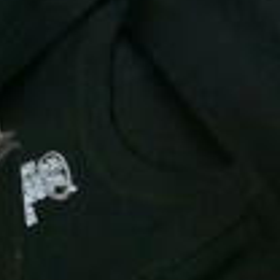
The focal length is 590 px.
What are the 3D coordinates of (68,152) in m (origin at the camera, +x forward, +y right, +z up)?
(0.252, -0.028, -0.005)

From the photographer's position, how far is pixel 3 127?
27.2cm

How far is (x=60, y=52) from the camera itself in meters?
0.27

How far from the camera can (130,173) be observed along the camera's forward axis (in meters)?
0.23

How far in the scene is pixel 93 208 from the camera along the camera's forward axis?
0.23 metres

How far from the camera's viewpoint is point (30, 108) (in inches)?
10.55

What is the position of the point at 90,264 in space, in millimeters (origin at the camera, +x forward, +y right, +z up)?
(228, -17, -46)

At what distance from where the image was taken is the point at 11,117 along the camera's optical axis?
271 millimetres

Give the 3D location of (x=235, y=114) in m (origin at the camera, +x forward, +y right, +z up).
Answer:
(0.246, 0.041, 0.011)

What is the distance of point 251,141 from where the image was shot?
23.8 cm

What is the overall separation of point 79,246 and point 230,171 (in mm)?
67

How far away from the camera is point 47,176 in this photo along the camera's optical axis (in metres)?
0.25

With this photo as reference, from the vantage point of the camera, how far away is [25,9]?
0.882 ft
